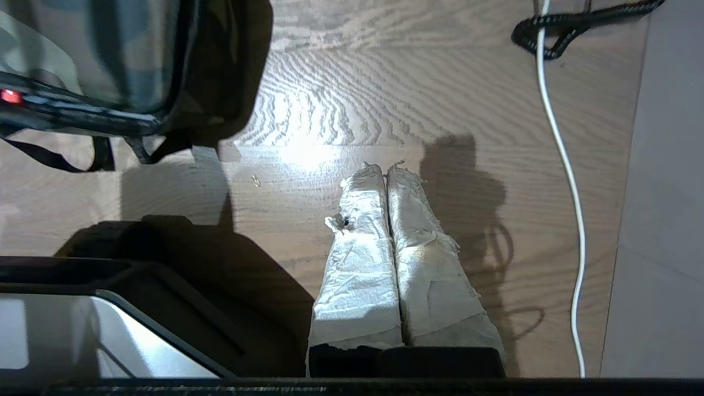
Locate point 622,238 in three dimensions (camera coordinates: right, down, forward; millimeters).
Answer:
(407, 57, 536)

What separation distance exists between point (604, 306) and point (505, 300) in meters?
0.166

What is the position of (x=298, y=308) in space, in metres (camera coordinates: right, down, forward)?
(-0.091, 0.174, 0.575)

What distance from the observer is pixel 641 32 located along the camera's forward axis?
480 millimetres

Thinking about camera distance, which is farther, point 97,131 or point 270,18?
point 270,18

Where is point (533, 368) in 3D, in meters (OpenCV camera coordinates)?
(0.298, 0.280, 0.590)

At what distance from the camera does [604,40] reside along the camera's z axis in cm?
48.4

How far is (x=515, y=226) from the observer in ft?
1.771

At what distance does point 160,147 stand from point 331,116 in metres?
0.227

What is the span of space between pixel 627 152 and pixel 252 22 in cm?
57.1

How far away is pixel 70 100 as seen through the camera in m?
0.363

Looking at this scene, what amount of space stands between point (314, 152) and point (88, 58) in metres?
0.280

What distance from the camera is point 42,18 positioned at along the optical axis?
0.334 m

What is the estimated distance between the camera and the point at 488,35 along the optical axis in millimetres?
488

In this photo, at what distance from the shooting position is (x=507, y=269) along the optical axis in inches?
21.79

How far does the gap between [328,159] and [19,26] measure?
35.6cm

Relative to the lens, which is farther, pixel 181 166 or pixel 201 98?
pixel 181 166

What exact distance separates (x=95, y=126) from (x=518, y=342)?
66.2cm

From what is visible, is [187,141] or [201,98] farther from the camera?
[187,141]

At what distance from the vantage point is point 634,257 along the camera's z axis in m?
0.514

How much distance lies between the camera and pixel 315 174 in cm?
53.3
